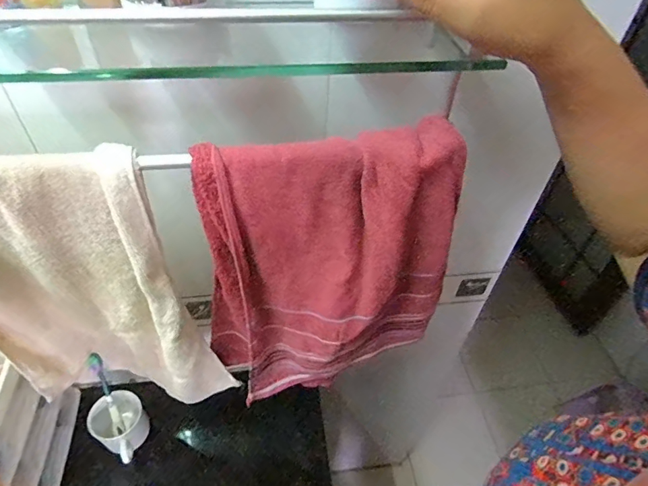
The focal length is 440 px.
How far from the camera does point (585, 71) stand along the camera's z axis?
26.5 centimetres

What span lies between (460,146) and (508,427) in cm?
152.1

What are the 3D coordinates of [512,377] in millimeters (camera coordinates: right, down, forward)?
(684, 489, 1584)

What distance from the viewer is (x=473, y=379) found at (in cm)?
158.7

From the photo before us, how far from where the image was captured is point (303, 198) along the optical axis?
0.381 metres

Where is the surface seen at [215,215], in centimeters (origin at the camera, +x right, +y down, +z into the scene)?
(-9.1, -2.3, 36.8)

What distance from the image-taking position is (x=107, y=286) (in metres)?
0.441

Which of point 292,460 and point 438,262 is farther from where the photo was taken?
point 292,460

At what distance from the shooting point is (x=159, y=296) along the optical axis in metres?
0.424

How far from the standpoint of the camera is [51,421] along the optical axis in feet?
2.301

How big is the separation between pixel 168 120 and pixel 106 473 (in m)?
0.605

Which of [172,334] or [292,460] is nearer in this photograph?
[172,334]

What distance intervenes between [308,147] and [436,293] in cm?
22.8

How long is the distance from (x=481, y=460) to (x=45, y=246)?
1.575 m

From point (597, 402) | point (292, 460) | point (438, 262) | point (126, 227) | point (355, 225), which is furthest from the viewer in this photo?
point (597, 402)

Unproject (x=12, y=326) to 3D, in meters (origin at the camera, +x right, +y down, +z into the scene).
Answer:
(-0.353, 0.094, 0.496)

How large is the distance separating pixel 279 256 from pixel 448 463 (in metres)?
1.379

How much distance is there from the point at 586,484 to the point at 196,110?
443mm

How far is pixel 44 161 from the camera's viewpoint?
1.071ft

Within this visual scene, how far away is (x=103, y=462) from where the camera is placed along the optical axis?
729mm

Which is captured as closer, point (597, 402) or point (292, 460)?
point (292, 460)

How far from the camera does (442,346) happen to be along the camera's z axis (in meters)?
1.600

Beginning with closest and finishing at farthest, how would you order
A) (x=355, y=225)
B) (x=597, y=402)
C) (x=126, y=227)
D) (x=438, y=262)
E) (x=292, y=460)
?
(x=126, y=227) < (x=355, y=225) < (x=438, y=262) < (x=292, y=460) < (x=597, y=402)
